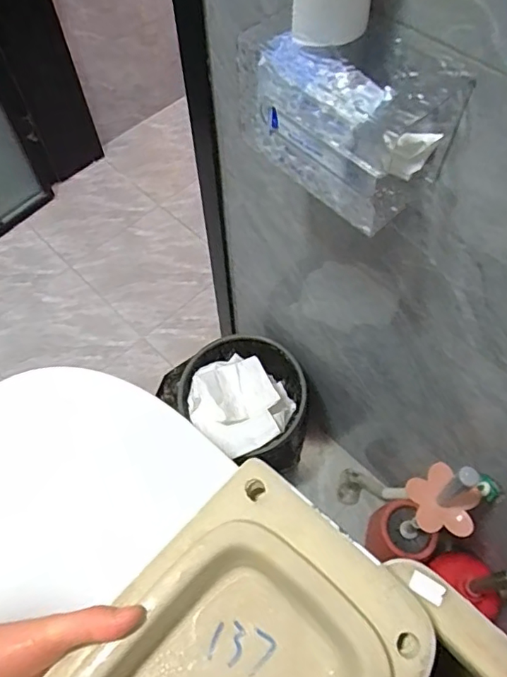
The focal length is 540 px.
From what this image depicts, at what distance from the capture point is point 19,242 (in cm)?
151.4

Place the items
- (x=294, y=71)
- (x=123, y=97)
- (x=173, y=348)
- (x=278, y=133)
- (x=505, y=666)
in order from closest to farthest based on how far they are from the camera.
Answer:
(x=505, y=666), (x=294, y=71), (x=278, y=133), (x=173, y=348), (x=123, y=97)

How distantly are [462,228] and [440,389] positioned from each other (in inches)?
11.61

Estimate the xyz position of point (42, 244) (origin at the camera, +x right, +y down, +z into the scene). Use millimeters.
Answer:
(-594, -264, 1511)

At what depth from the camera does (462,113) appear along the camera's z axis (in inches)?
17.18

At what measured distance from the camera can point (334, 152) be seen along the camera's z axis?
451mm

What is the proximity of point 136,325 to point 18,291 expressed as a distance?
0.354 meters

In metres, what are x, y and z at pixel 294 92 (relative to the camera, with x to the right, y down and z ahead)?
(0.034, -0.199, 0.435)

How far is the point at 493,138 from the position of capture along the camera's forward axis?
1.416 feet

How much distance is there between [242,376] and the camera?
99.2 centimetres

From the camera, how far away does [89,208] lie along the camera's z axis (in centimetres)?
156.1

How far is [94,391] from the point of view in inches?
31.63

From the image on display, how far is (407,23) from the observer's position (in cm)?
42.3

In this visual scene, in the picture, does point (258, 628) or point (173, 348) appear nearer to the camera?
point (258, 628)

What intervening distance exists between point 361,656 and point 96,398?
575 millimetres

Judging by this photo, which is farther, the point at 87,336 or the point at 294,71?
the point at 87,336

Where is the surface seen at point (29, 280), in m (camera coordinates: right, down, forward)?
(-0.608, -0.158, 1.455)

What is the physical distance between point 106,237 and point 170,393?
649 mm

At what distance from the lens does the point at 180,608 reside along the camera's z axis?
0.347 meters

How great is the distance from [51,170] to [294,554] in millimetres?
1514

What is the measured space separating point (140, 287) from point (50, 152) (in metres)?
0.524

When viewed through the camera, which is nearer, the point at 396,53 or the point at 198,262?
the point at 396,53

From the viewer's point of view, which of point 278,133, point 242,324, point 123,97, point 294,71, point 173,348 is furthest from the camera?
point 123,97
